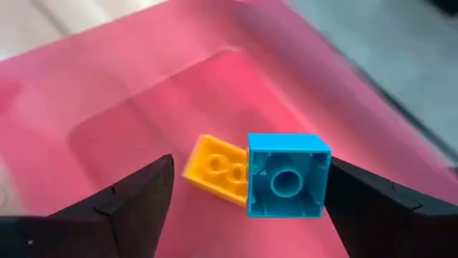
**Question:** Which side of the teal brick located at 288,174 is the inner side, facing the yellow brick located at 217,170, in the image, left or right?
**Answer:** left

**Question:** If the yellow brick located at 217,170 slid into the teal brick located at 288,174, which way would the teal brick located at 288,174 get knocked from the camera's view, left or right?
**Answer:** right

